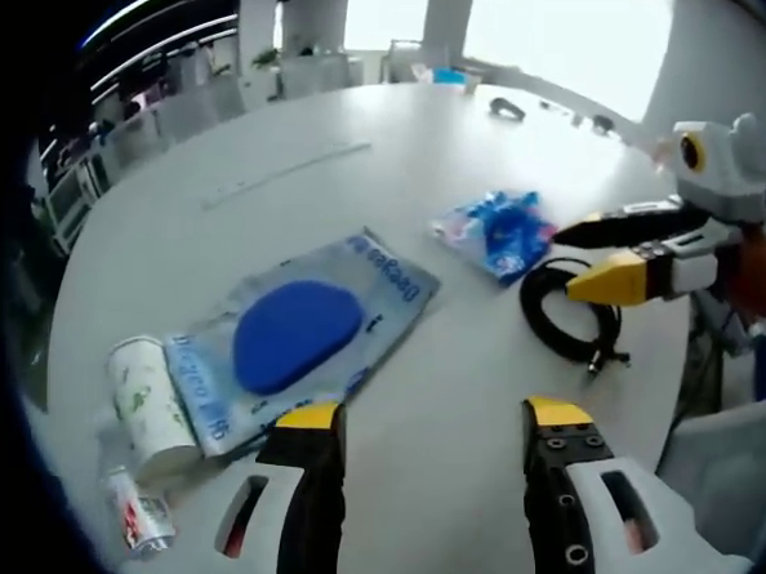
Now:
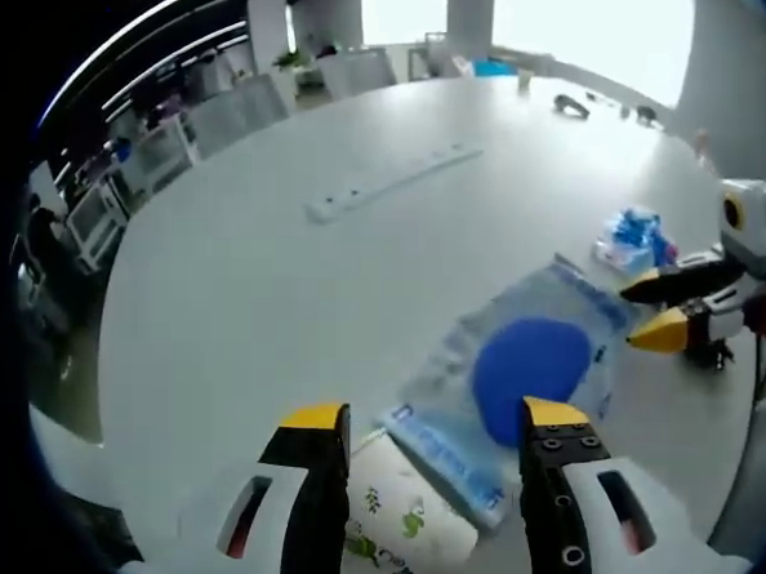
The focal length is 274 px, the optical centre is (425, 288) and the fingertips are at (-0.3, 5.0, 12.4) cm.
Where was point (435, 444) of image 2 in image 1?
[191, 368]
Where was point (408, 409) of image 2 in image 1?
[186, 339]
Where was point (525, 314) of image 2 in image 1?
[305, 278]
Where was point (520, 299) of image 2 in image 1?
[306, 264]
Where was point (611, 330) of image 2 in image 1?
[400, 301]
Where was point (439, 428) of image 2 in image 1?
[202, 360]
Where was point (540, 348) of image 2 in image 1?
[304, 309]
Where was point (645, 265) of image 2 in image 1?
[483, 241]
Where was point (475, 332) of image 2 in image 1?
[254, 288]
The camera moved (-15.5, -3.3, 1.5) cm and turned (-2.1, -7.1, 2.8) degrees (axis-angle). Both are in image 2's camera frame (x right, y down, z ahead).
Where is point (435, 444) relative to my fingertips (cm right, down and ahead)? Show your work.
In image 1: (191, 368)
Lens distortion: too large to triangulate
Estimated depth ≈ 14.5 cm
Right of the camera ≈ 0.6 cm
Down from the camera ≈ 9.3 cm
Offset = (right, down, depth) − fingertips = (0.6, 9.3, 14.5) − (-0.3, 5.0, 12.4) = (0.9, 4.3, 2.1) cm
Is that point where the fingertips would close? no
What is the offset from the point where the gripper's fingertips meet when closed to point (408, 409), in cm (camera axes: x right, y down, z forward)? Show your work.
In image 1: (186, 339)
Lens distortion: too large to triangulate
Estimated depth ≈ 16.0 cm
Right of the camera ≈ -1.1 cm
Down from the camera ≈ 7.6 cm
Offset = (right, down, depth) − fingertips = (-1.1, 7.6, 16.0) − (-0.3, 5.0, 12.4) = (-0.8, 2.6, 3.6) cm
Is that point where the fingertips would close? no
